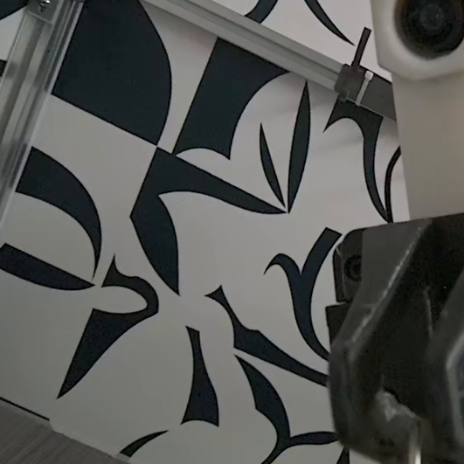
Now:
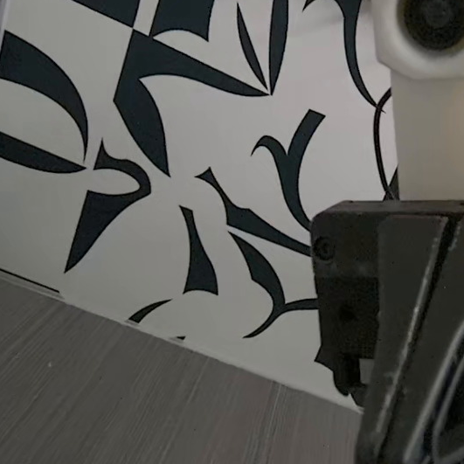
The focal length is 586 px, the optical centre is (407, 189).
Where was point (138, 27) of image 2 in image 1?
[162, 145]
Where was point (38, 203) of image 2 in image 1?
[41, 321]
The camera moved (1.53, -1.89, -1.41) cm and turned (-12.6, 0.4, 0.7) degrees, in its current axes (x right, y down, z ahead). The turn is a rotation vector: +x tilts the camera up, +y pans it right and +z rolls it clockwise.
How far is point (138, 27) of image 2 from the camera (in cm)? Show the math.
In image 1: (162, 145)
Lens distortion: small, but non-square pixels can throw off triangulation
Depth by eye ≈ 64.9 cm
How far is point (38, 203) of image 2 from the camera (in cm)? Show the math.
In image 1: (41, 321)
Lens distortion: small, but non-square pixels can throw off triangulation
Depth by eye ≈ 70.3 cm
